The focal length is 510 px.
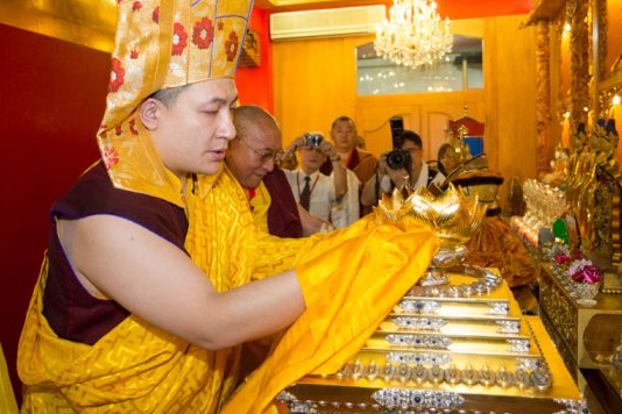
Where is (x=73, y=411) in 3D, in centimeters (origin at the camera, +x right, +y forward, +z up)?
(-56, 126, -48)

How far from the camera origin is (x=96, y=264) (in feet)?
3.52

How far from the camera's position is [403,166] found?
127 inches

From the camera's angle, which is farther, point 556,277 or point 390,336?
point 556,277

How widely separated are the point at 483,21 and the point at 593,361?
6539mm

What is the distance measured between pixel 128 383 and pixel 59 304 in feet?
0.79

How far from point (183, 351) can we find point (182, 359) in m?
0.02

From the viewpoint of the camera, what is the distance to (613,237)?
8.68ft

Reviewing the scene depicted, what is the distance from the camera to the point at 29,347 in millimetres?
1290

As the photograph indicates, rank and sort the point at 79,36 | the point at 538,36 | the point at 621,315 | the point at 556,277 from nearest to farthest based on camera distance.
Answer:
1. the point at 621,315
2. the point at 556,277
3. the point at 79,36
4. the point at 538,36

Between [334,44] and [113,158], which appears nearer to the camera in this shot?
[113,158]

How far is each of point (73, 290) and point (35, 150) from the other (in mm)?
2572

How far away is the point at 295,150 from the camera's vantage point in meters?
3.97

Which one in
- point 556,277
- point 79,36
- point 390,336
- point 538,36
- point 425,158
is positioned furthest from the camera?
point 425,158

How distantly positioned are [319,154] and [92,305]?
108 inches

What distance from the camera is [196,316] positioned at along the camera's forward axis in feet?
3.36

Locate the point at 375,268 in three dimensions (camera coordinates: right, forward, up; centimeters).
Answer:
(14, 115, -14)

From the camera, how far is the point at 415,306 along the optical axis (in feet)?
3.90

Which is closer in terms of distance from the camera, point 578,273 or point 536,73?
point 578,273

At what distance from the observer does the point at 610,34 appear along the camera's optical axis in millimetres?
4263

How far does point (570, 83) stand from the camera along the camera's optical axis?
218 inches

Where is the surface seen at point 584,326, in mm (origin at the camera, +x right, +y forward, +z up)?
(1199, 2244, -523)

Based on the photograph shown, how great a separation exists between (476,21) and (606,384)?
6.59 metres
